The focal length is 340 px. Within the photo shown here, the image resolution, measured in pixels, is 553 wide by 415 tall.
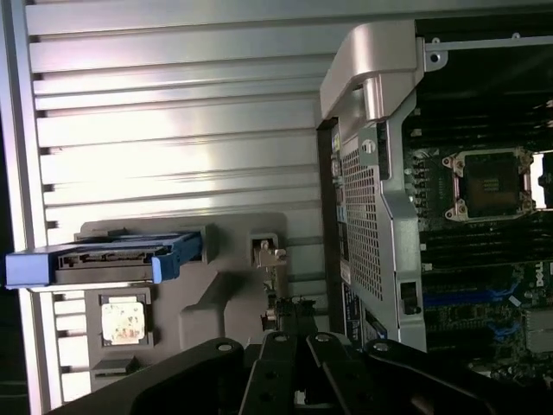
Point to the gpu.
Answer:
(284, 309)

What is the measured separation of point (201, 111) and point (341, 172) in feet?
0.537

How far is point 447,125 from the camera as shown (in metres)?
0.351

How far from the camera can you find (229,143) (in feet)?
1.200

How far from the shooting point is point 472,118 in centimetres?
35.3

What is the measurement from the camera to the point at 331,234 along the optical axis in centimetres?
35.5

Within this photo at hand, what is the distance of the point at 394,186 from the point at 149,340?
0.940ft

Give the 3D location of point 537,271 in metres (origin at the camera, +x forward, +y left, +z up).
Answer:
(0.362, -0.281, -0.065)

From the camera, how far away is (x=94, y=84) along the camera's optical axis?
0.361 m

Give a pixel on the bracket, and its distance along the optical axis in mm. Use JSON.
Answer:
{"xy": [266, 252], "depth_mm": 246}

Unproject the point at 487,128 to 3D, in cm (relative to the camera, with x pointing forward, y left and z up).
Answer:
(35.3, -22.2, 8.7)

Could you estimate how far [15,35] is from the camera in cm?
35.8

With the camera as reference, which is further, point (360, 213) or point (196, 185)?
point (196, 185)

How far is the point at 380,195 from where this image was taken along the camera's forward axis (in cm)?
21.8

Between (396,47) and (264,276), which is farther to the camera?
(264,276)

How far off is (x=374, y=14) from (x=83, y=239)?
37.1 centimetres

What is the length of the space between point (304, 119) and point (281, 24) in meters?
0.104

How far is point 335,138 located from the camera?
0.330 m

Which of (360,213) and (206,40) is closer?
(360,213)
